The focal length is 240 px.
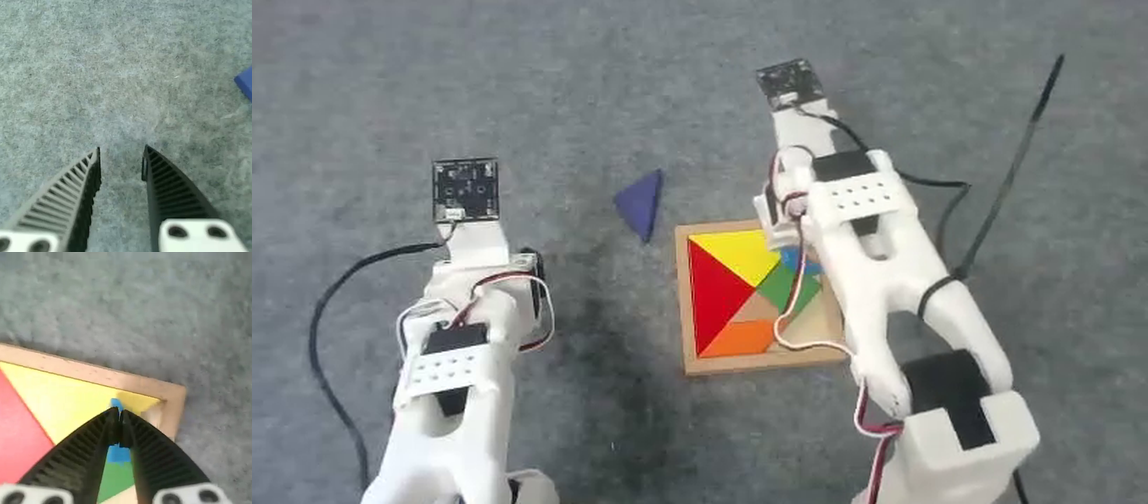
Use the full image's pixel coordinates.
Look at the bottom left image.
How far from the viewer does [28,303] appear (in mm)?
144

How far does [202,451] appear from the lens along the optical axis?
6.12 inches

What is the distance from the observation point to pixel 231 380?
0.481ft

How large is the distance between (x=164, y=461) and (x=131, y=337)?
7.9cm

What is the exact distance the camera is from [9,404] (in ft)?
0.47

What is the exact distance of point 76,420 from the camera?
144 millimetres

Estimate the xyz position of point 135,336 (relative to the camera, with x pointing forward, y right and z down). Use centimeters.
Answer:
(14.5, 0.6, -2.6)

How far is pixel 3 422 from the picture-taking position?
0.15 metres

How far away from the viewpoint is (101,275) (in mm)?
140

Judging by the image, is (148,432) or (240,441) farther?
(240,441)

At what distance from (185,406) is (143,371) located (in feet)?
0.12

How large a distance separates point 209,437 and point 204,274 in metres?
0.10

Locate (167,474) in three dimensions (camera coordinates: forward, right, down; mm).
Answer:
(85, 15, 35)

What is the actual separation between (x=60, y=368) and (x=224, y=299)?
105mm

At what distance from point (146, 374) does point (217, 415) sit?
0.175 ft

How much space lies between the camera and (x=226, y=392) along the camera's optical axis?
0.15 metres

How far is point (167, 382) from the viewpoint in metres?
0.14

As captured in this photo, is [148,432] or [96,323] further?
[96,323]

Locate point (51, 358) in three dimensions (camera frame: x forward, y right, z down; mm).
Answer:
(139, -43, -11)
